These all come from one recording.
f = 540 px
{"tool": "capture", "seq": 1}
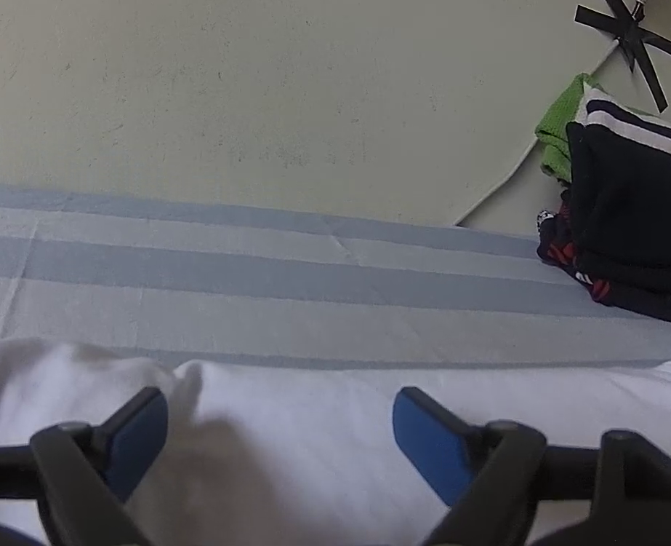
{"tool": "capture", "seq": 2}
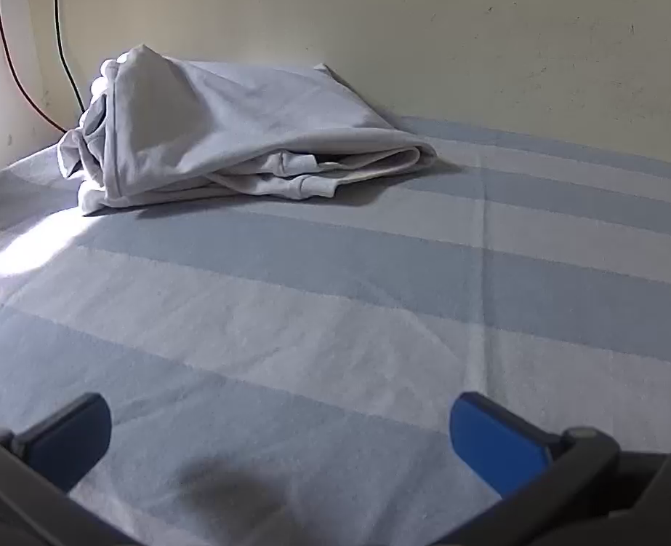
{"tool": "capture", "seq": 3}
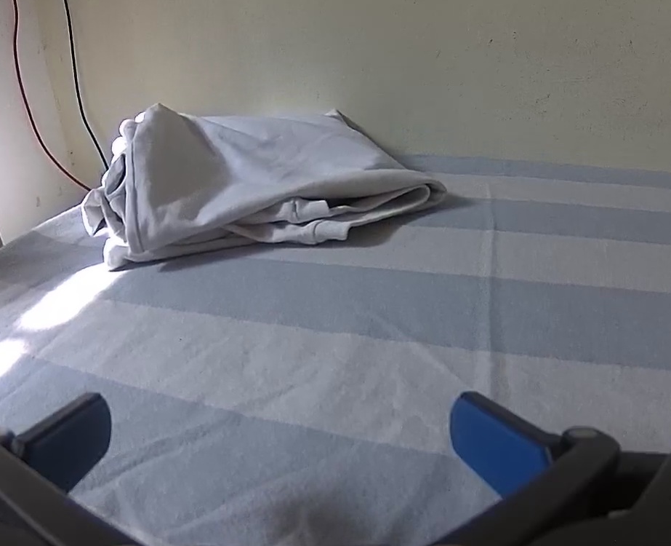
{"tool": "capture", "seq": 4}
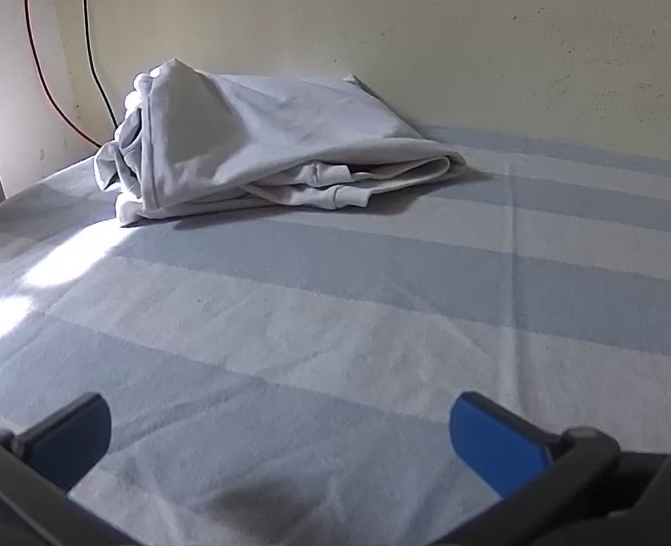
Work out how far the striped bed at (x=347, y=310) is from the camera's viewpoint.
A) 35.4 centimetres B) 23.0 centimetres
B
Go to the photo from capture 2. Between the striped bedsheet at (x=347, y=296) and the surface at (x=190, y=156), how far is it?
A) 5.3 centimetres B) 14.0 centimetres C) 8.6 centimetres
B
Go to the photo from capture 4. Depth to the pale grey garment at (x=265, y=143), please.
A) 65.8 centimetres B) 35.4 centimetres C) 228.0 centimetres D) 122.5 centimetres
B
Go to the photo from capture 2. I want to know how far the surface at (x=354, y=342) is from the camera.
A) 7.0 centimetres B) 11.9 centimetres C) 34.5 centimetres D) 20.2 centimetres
D
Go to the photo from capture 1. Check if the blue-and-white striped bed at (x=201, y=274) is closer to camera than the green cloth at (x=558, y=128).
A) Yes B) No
A
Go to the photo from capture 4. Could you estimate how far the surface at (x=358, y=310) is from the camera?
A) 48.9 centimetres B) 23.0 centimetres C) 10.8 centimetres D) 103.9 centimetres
B
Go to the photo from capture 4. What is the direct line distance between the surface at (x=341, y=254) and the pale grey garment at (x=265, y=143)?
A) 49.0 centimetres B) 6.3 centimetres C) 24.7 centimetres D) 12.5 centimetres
D
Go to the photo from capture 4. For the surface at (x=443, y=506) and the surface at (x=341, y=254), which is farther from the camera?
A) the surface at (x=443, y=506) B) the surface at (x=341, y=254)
B
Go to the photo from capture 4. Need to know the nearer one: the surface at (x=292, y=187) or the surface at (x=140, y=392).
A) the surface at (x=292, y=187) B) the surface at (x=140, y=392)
B
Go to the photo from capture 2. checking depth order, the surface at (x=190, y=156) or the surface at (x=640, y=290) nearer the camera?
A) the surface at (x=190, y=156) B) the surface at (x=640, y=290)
B
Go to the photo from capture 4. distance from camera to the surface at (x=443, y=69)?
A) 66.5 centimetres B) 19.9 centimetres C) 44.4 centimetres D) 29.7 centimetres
C
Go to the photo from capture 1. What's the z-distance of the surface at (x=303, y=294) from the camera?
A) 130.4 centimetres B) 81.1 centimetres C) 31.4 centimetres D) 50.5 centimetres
C
